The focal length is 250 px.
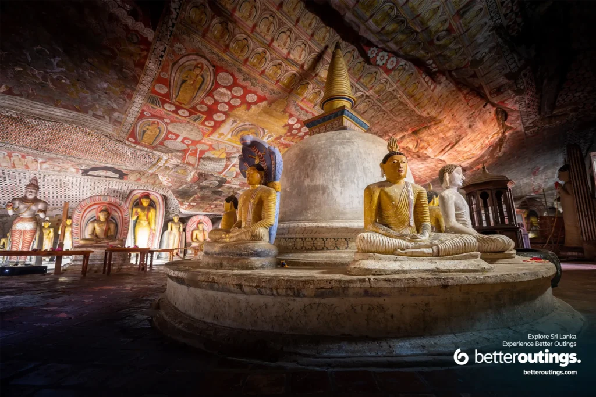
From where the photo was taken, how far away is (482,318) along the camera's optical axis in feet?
5.41

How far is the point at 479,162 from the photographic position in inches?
456

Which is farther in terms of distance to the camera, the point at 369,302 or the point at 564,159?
the point at 564,159

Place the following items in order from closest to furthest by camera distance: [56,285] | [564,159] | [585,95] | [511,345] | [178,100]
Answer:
[511,345] → [56,285] → [178,100] → [585,95] → [564,159]

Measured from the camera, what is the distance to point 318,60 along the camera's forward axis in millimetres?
6801

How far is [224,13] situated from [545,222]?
1647 centimetres

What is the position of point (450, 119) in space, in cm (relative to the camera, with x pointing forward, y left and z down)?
(956, -587, -306)

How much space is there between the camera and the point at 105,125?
6957mm

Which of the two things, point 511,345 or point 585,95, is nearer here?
point 511,345

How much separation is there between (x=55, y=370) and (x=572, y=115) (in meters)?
13.9

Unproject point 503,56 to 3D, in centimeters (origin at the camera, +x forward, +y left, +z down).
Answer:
(731, -607, -421)

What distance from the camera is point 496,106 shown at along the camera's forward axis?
892cm

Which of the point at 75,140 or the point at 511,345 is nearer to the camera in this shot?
the point at 511,345

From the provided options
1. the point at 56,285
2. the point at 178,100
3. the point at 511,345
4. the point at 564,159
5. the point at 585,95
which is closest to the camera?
the point at 511,345

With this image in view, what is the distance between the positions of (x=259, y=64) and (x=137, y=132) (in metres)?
4.23

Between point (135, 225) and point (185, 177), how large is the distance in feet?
8.36

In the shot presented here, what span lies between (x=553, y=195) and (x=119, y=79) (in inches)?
877

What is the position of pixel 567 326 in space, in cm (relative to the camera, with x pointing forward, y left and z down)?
(181, -196, 93)

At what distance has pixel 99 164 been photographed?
831 centimetres

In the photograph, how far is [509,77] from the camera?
310 inches

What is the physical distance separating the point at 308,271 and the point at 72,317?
90.1 inches

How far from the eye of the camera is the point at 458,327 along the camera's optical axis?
5.24ft

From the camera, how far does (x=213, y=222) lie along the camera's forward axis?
14.0 meters
